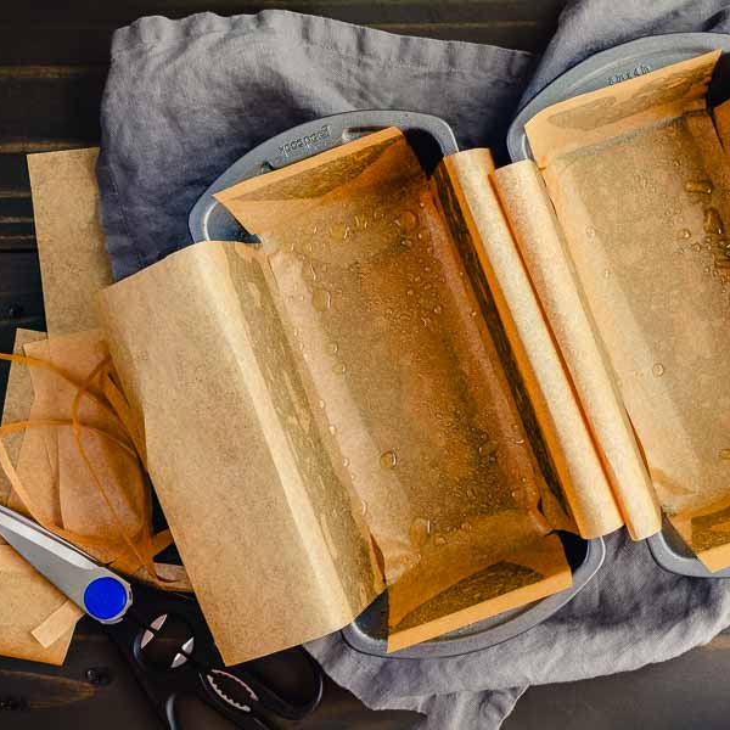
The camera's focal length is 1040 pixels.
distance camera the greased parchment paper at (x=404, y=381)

approximately 0.524 metres

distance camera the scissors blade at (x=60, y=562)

approximately 0.520 metres

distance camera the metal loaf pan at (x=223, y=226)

approximately 0.490 metres

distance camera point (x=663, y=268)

approximately 0.522 metres

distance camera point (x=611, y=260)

approximately 0.521 metres

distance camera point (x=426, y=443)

approximately 0.525 metres

